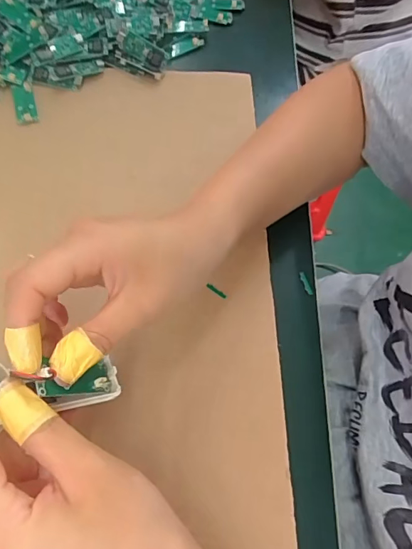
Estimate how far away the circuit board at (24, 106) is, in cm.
39.8
